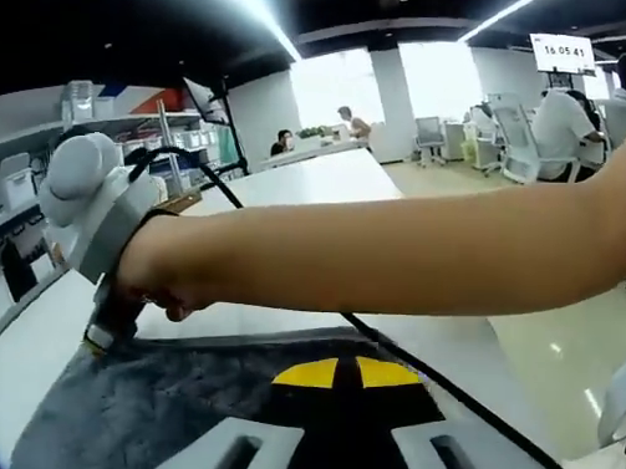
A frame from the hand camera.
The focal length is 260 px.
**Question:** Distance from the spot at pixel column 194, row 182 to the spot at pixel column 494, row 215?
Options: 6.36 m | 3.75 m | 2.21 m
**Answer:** 3.75 m

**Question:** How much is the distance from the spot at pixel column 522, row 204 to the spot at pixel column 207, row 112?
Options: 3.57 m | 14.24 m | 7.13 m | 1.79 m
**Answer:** 1.79 m

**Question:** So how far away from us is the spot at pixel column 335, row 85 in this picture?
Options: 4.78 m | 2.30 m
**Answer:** 4.78 m

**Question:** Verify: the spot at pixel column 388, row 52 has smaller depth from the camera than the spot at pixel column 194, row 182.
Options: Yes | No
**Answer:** No

